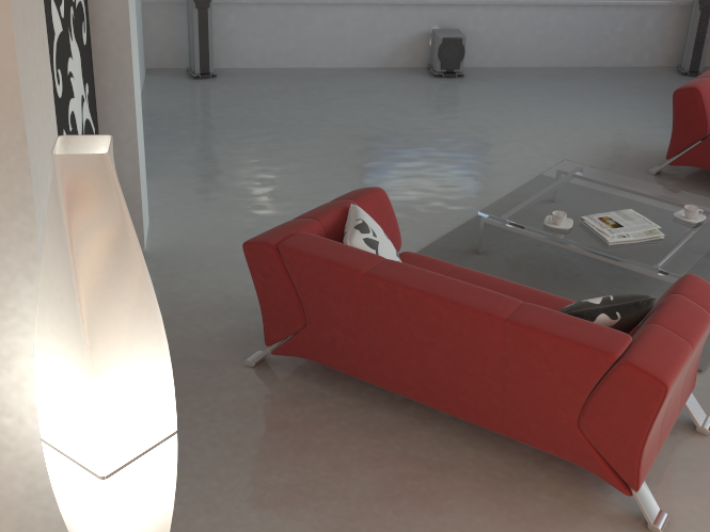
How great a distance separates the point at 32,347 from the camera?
2.36 meters

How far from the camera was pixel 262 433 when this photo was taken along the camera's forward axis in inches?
155

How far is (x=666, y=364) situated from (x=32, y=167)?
217cm

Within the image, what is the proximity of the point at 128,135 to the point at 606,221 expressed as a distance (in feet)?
8.61

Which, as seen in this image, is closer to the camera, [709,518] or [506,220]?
[709,518]

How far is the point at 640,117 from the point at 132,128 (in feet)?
14.9

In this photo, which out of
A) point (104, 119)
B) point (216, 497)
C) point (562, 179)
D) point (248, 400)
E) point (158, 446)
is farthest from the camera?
point (562, 179)

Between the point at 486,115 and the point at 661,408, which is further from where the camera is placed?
the point at 486,115

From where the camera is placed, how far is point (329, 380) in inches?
169

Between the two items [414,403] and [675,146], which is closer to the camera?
[414,403]

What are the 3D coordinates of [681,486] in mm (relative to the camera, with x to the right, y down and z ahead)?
(1281, 866, 3756)

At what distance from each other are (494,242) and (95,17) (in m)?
2.56

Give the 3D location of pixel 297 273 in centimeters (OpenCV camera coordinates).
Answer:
(-24, 3, 387)

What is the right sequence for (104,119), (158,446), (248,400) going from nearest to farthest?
1. (158,446)
2. (248,400)
3. (104,119)

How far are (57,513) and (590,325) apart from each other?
74.4 inches

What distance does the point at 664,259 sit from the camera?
4.86m

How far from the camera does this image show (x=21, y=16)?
6.84 ft

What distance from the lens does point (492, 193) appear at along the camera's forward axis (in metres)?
6.28

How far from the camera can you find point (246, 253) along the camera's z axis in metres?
3.97

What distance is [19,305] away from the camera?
7.55 feet

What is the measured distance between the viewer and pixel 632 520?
11.7ft

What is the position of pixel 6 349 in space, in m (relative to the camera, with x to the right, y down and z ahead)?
(-0.87, 0.21, 2.35)

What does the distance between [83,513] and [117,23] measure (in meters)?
3.15
